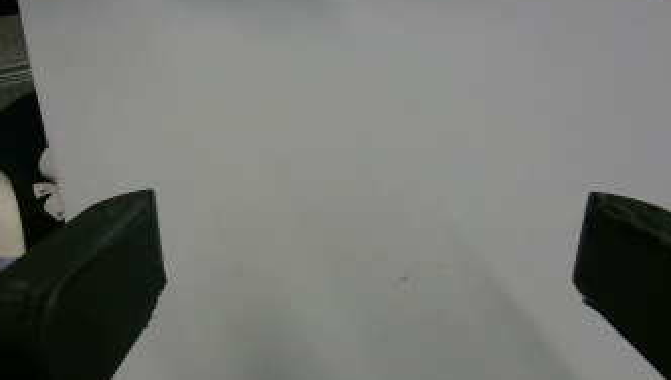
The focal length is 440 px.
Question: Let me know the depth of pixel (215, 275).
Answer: 0.179 m

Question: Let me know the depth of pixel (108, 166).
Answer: 0.211 m

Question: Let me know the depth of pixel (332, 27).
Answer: 0.306 m

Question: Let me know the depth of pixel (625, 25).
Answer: 0.341 m

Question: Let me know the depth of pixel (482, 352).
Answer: 0.167 m

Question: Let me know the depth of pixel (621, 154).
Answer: 0.245 m

